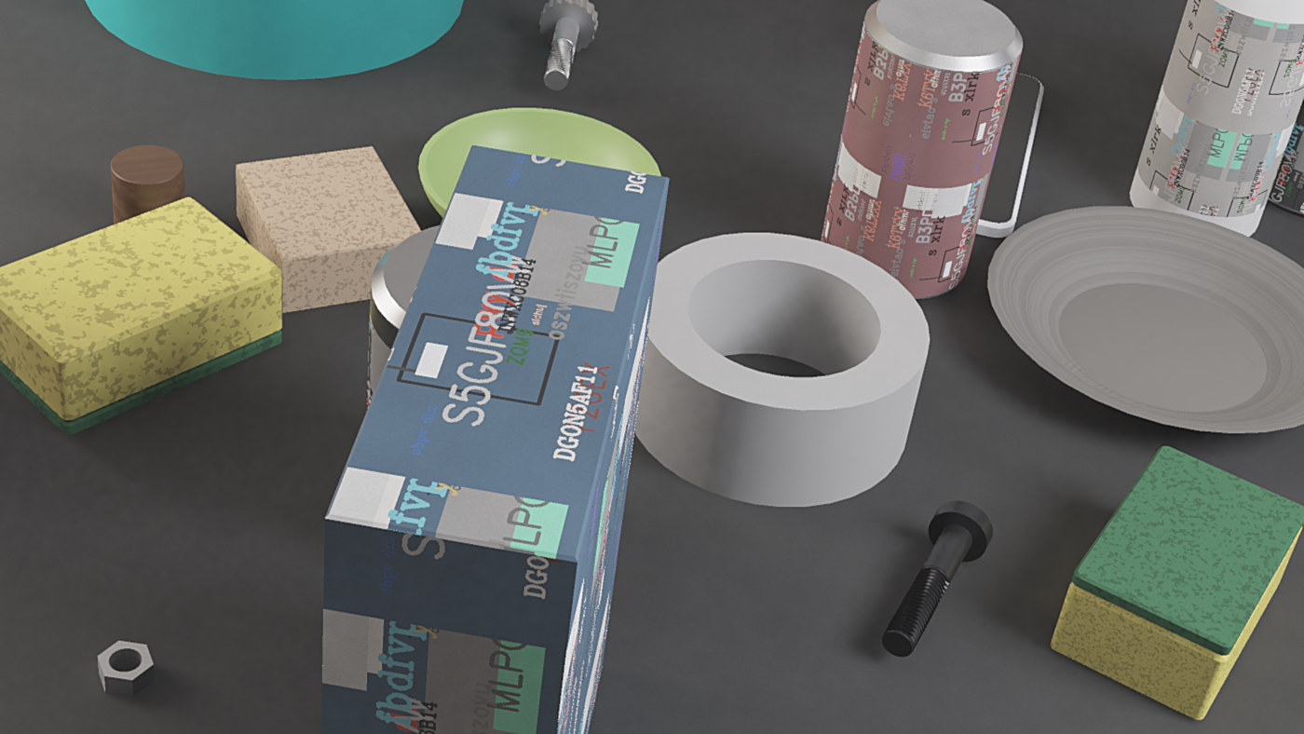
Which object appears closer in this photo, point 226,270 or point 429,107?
point 226,270

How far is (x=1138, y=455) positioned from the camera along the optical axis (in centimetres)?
82.5

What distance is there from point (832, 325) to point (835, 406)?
8.5 cm

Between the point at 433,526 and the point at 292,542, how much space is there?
0.955ft

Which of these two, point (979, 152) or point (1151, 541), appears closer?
point (1151, 541)

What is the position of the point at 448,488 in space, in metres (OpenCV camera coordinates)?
(-0.046, 0.028, 0.464)

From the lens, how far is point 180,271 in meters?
0.789

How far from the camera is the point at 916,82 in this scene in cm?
82.3

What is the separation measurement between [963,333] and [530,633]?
44.9 centimetres

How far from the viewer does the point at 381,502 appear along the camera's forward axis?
1.501 ft

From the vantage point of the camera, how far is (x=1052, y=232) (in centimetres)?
91.4

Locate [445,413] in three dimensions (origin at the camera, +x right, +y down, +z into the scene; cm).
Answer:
(-4.9, 1.1, 48.5)

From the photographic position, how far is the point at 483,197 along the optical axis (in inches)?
21.98

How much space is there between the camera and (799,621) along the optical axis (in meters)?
0.729

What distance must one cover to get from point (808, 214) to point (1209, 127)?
0.608 ft

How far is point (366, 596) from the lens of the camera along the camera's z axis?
1.528 feet

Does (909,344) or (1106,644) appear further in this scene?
(909,344)
